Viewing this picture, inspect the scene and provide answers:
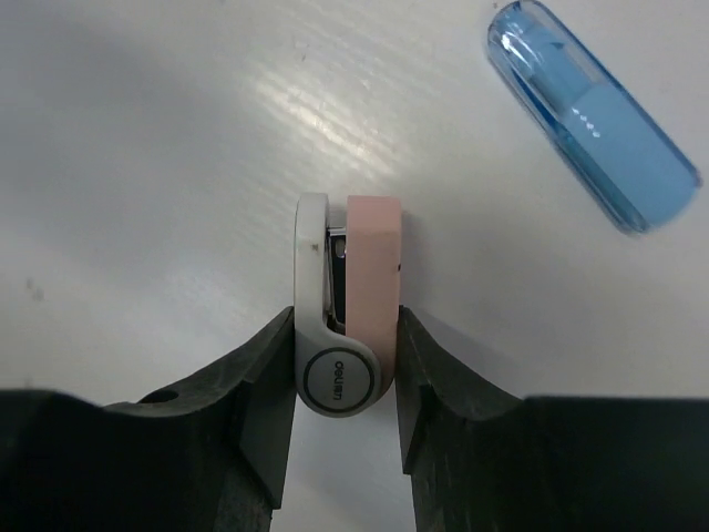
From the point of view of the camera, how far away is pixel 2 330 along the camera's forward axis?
17.3 centimetres

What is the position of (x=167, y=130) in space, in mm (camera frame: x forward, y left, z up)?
(157, 72, 48)

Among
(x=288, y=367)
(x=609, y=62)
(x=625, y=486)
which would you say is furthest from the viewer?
(x=609, y=62)

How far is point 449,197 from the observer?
15.3 centimetres

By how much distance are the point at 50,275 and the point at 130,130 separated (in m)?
0.066

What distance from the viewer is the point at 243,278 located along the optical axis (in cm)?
16.3

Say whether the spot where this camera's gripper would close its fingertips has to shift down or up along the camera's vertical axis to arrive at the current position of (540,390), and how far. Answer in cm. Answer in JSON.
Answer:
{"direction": "down", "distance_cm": 2.8}

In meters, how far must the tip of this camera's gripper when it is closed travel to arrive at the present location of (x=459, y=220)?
0.052

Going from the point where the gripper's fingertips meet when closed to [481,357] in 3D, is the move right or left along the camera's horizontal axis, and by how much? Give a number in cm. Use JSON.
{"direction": "right", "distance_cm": 4.9}

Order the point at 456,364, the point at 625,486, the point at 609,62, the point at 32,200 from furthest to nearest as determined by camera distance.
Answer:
the point at 32,200 > the point at 609,62 > the point at 456,364 > the point at 625,486

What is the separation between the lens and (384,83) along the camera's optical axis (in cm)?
15.0

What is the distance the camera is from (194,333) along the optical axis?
0.167 meters

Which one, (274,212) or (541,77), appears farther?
(274,212)

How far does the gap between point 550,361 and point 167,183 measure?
0.509 ft

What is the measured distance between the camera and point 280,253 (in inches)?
6.31

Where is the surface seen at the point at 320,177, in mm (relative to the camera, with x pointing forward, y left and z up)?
(156, 16, 30)

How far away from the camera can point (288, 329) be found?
0.123 m

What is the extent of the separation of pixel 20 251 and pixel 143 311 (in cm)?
5.4

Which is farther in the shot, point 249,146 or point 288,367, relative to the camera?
point 249,146

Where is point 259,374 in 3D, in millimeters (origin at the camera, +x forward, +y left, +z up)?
(90, 22, -23)

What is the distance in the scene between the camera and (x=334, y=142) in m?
0.154

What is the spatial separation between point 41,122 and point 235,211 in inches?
3.17

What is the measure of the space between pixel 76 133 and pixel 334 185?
0.098 m

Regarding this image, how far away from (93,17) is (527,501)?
0.195 m

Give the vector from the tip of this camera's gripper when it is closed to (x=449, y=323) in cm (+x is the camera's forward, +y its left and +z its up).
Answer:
(1.0, -3.7, -0.3)

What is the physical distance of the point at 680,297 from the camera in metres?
0.152
